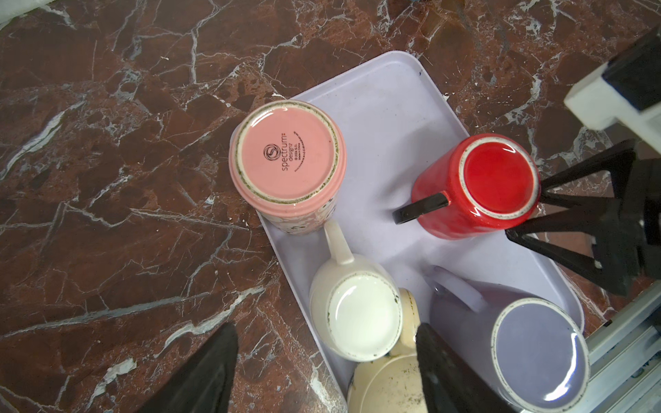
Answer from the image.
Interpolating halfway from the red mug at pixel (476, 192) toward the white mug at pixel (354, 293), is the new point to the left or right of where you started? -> left
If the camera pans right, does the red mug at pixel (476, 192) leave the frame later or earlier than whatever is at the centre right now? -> later
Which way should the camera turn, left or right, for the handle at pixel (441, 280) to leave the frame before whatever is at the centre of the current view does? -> left
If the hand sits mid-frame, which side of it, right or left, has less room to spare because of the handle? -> right
